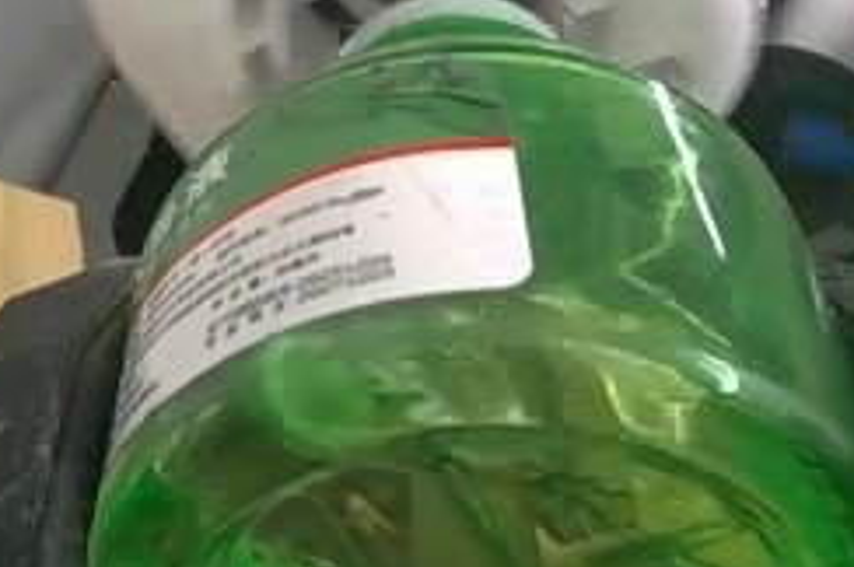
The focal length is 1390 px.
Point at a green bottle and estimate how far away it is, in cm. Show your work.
Pixel: (498, 523)
Endpoints: (92, 563), (820, 303)
Span in pixels = √((820 - 92)² + (563 - 303)²) = 773 px
True span ≈ 4.1 cm
Depth = focal length × true span / span in pixels = 1390 × 4.1 / 773 = 7.4 cm
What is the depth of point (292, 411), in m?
0.07
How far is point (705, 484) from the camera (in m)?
0.07
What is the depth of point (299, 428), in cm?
6.5
